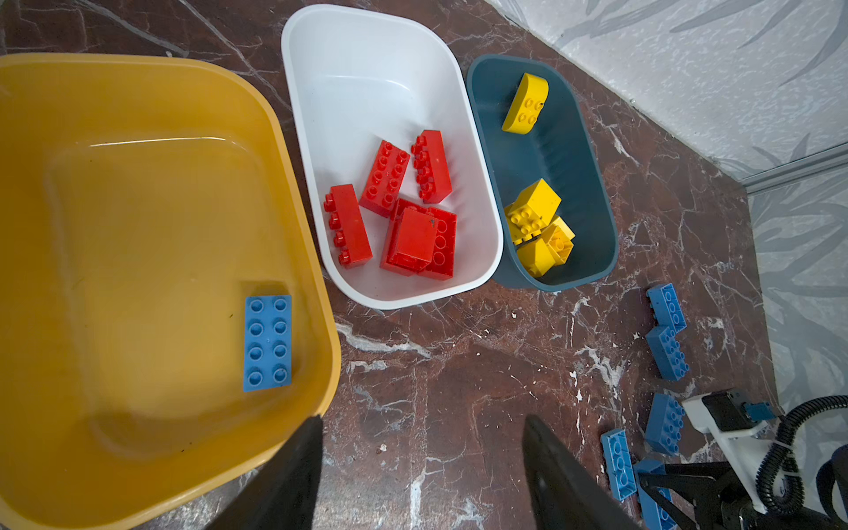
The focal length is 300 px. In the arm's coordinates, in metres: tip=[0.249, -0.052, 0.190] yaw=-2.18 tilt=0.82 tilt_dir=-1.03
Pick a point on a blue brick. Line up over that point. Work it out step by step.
Blue brick: pixel (266, 310)
Spot straight below the gripper: (333, 381)
Gap right in the picture ≈ -0.057 m
Gap up in the picture ≈ 0.052 m
Picture right, in the arm's axes = (cos(yaw), sin(yaw)) = (cos(-2.18), sin(-2.18)) = (-0.572, -0.820)
Picture up, in the arm's axes = (-sin(yaw), cos(yaw)) = (0.820, -0.572)
Move = gap right × picture right + gap up × picture up = -0.057 × (-0.572, -0.820) + 0.052 × (0.820, -0.572) = (0.075, 0.017) m
Goal = tip + move = (0.249, -0.052) + (0.075, 0.017) = (0.324, -0.035) m
Distance to move = √(0.075² + 0.017²) = 0.077 m
Lined up before the move (within 0.02 m)? 0.077 ≥ 0.02, so no
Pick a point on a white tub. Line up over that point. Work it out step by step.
White tub: pixel (372, 70)
Spot straight below the gripper: (333, 381)
Gap right in the picture ≈ 0.015 m
Gap up in the picture ≈ 0.288 m
Picture right, in the arm's axes = (cos(yaw), sin(yaw)) = (cos(-2.18), sin(-2.18)) = (-0.572, -0.820)
Picture up, in the arm's axes = (-sin(yaw), cos(yaw)) = (0.820, -0.572)
Move = gap right × picture right + gap up × picture up = 0.015 × (-0.572, -0.820) + 0.288 × (0.820, -0.572) = (0.228, -0.177) m
Goal = tip + move = (0.249, -0.052) + (0.228, -0.177) = (0.477, -0.229) m
Distance to move = √(0.228² + (-0.177)²) = 0.289 m
Lined up before the move (within 0.02 m)? 0.289 ≥ 0.02, so no
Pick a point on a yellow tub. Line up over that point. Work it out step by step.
Yellow tub: pixel (154, 225)
Spot straight below the gripper: (333, 381)
Gap right in the picture ≈ -0.139 m
Gap up in the picture ≈ 0.109 m
Picture right, in the arm's axes = (cos(yaw), sin(yaw)) = (cos(-2.18), sin(-2.18)) = (-0.572, -0.820)
Picture up, in the arm's axes = (-sin(yaw), cos(yaw)) = (0.820, -0.572)
Move = gap right × picture right + gap up × picture up = -0.139 × (-0.572, -0.820) + 0.109 × (0.820, -0.572) = (0.169, 0.052) m
Goal = tip + move = (0.249, -0.052) + (0.169, 0.052) = (0.418, 0.000) m
Distance to move = √(0.169² + 0.052²) = 0.177 m
Lined up before the move (within 0.02 m)? 0.177 ≥ 0.02, so no
